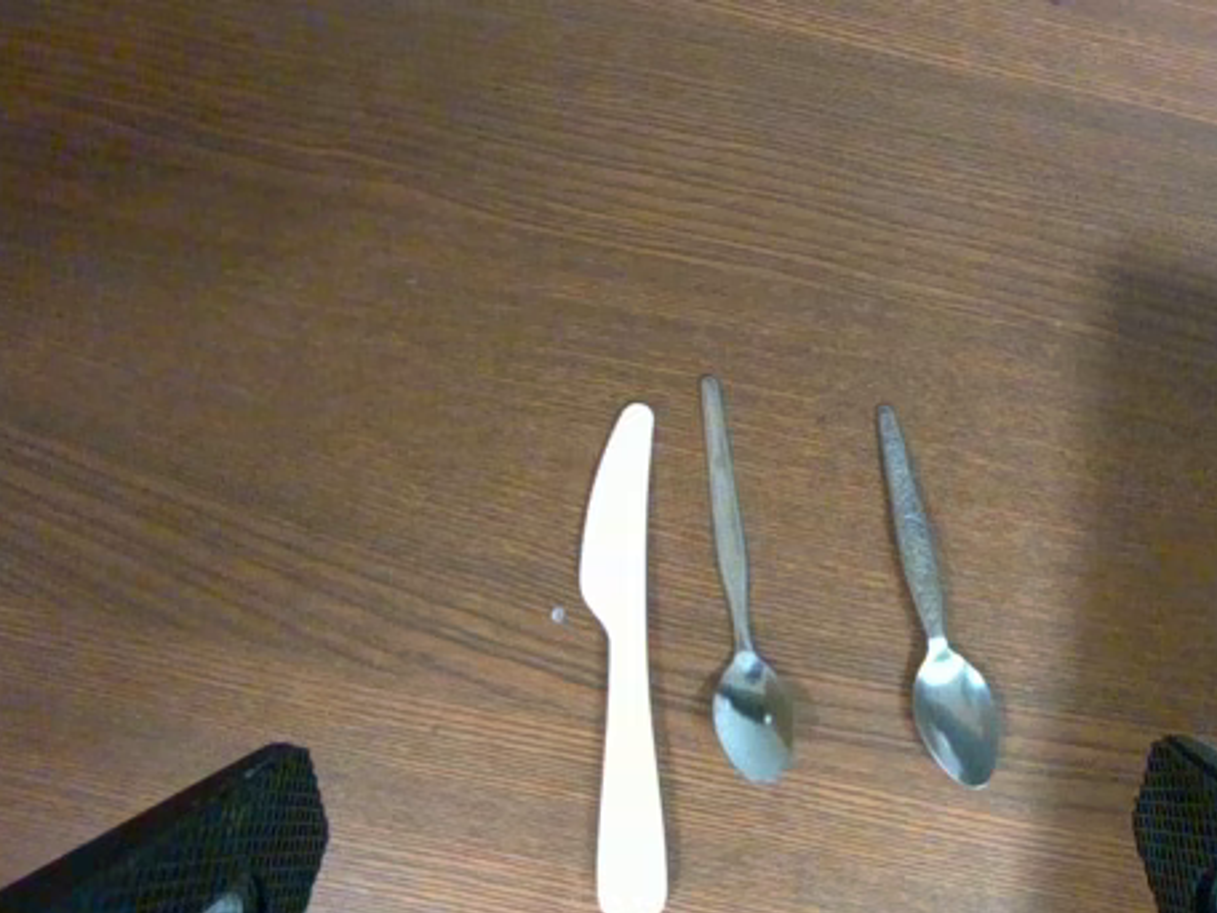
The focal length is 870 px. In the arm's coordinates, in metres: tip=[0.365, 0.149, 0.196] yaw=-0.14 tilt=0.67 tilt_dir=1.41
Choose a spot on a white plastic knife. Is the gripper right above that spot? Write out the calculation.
White plastic knife: at (612, 545)
Where the gripper would land: (719, 708)
Offset right in the image ≈ -0.039 m
Offset up in the image ≈ 0.054 m
Image right, in the arm's axes = (cos(yaw), sin(yaw)) = (cos(-0.14), sin(-0.14)) = (0.990, -0.140)
Image up, in the arm's axes = (-sin(yaw), cos(yaw)) = (0.140, 0.990)
Move = offset right × image right + offset up × image up = -0.039 × (0.990, -0.140) + 0.054 × (0.140, 0.990) = (-0.031, 0.059) m
Target = tip + move = (0.365, 0.149) + (-0.031, 0.059) = (0.334, 0.208) m
Length of the move = √((-0.031)² + 0.059²) = 0.067 m
Lined up (within 0.02 m)? 0.067 ≥ 0.02, so no
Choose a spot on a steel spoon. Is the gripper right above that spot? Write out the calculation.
Steel spoon: at (956, 708)
Where the gripper would land: (719, 708)
Offset right in the image ≈ 0.081 m
Offset up in the image ≈ 0.000 m
Image right, in the arm's axes = (cos(yaw), sin(yaw)) = (cos(-0.14), sin(-0.14)) = (0.990, -0.140)
Image up, in the arm's axes = (-sin(yaw), cos(yaw)) = (0.140, 0.990)
Move = offset right × image right + offset up × image up = 0.081 × (0.990, -0.140) + 0.000 × (0.140, 0.990) = (0.080, -0.011) m
Target = tip + move = (0.365, 0.149) + (0.080, -0.011) = (0.445, 0.138) m
Length of the move = √(0.080² + (-0.011)²) = 0.081 m
Lined up (within 0.02 m)? 0.081 ≥ 0.02, so no
